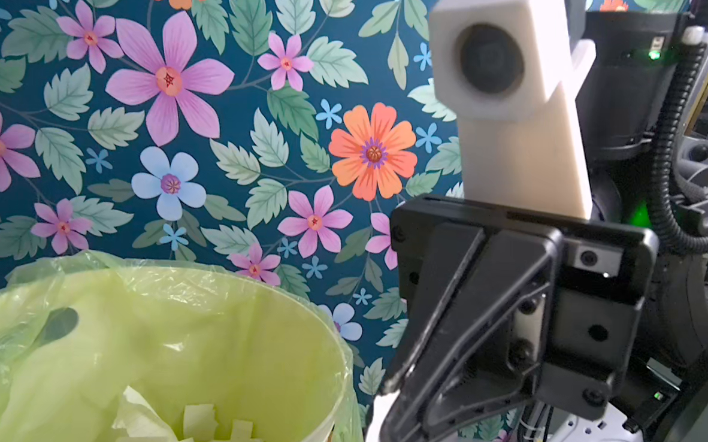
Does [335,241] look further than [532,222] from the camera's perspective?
Yes

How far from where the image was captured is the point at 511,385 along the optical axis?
141 mm

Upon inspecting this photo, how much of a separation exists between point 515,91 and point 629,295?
7.8 cm

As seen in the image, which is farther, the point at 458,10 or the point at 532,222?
the point at 532,222

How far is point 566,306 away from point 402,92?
0.44m

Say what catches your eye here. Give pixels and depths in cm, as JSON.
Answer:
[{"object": "bin", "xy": [124, 351], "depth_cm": 40.5}]

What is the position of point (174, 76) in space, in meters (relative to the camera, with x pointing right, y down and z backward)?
(-0.205, -0.153, -0.526)

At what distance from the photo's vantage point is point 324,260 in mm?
598

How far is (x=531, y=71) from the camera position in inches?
4.39

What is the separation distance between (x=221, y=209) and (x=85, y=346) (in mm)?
232

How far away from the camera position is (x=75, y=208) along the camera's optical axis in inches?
21.96

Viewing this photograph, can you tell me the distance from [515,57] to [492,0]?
0.01 metres

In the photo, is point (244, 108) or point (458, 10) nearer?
point (458, 10)

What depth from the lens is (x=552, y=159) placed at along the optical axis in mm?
137

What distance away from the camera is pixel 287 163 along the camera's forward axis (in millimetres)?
559

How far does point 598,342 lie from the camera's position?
0.441 ft

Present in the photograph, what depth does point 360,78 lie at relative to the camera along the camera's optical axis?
536 millimetres

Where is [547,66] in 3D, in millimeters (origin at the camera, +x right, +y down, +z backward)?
(54, -39, -111)
